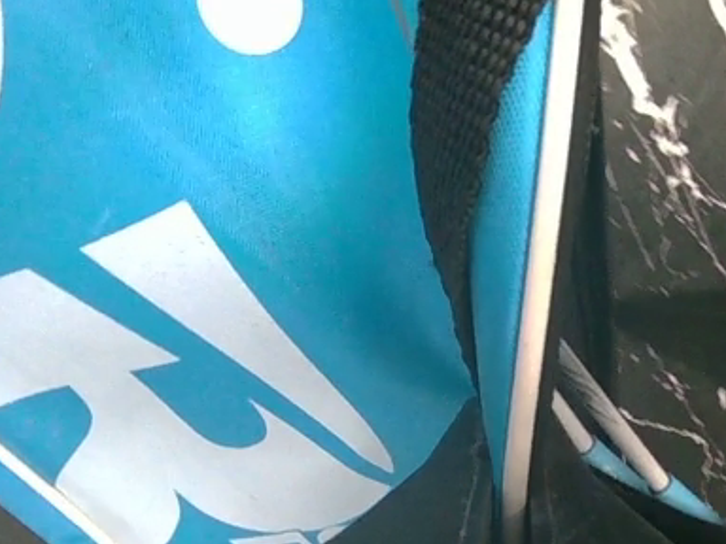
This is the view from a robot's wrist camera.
Along the viewing direction, how far away is the black strap at (494,50)? Report lengths in cm. -> 10.6 cm
Which is closest to the camera between the spot at pixel (65,10) and the spot at pixel (320,446)? -> The spot at pixel (65,10)
Please report the distance between the lens and the spot at pixel (511,255). Report lengths in cm. -> 10.6 cm
What's the depth to the spot at pixel (607,352)? Report lengths in cm. -> 27.8 cm
Tell me the distance from the viewpoint to the spot at pixel (203,93). Report lengths in cm. -> 20.8 cm
How far away from the viewer does the spot at pixel (44,201) sit? Report lengths in cm. -> 21.0 cm
